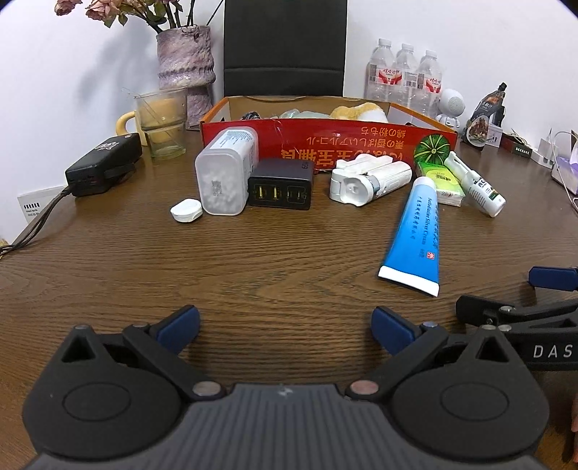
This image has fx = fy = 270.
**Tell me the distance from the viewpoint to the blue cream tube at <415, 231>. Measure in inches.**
8.0 in

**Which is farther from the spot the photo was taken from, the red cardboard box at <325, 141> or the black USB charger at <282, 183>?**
The red cardboard box

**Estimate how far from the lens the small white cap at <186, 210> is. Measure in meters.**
0.232 m

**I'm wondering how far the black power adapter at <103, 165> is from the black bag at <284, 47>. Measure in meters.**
0.415 m

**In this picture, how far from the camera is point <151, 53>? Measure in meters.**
0.509 m

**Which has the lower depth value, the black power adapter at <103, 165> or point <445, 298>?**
Point <445, 298>

